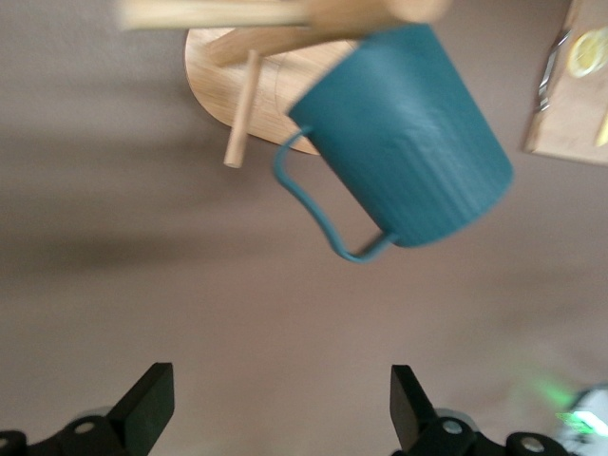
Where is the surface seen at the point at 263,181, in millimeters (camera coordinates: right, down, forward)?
(-49, -57, 416)

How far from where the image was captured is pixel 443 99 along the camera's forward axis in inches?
6.39

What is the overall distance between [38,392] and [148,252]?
188mm

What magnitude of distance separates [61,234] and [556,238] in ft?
2.673

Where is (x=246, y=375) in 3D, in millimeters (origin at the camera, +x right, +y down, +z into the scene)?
(-82, 195, 499)

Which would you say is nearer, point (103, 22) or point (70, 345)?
point (103, 22)

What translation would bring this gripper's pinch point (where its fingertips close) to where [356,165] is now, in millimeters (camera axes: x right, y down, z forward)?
(34, -94, 12)

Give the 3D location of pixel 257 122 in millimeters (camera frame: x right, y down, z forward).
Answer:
(-52, -116, 388)

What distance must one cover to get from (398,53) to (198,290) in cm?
34.8

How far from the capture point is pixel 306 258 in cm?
47.6

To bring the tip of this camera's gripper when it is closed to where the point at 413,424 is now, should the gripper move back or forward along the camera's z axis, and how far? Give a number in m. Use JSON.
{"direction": "back", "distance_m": 0.048}

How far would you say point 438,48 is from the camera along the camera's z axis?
0.163m

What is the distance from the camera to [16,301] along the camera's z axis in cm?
34.7

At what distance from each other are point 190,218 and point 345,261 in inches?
8.54

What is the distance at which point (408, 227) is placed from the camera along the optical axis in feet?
0.610

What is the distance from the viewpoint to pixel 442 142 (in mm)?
164

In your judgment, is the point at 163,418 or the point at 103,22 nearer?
the point at 163,418

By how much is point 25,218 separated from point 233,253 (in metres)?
0.199

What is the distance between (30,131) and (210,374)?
0.333 m

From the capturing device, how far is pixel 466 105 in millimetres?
170

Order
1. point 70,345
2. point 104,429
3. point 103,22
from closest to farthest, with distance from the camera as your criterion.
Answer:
point 104,429 → point 103,22 → point 70,345

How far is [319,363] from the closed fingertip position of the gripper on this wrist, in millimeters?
410

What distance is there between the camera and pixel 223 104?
367 mm

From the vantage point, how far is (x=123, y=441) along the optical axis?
4.37 inches

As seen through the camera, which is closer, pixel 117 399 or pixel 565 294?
pixel 117 399

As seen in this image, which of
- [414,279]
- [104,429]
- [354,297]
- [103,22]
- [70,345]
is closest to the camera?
[104,429]

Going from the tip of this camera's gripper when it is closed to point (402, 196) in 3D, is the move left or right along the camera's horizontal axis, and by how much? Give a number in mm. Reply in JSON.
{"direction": "right", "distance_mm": 56}
